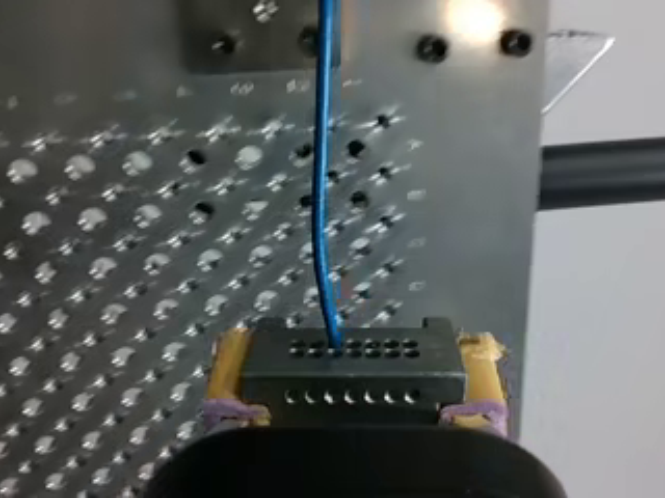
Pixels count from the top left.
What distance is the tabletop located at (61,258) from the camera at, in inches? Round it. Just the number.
9
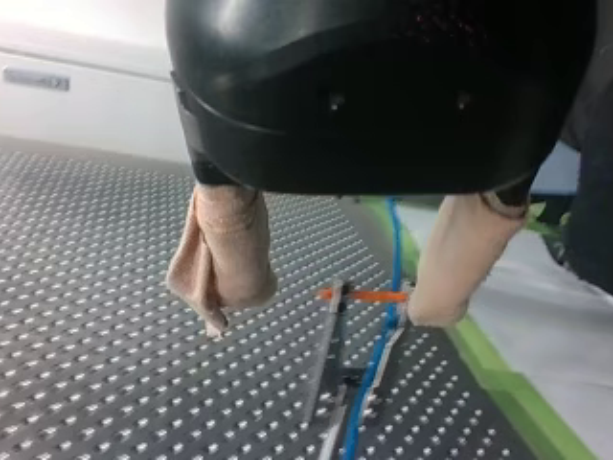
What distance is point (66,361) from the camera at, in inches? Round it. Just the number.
15
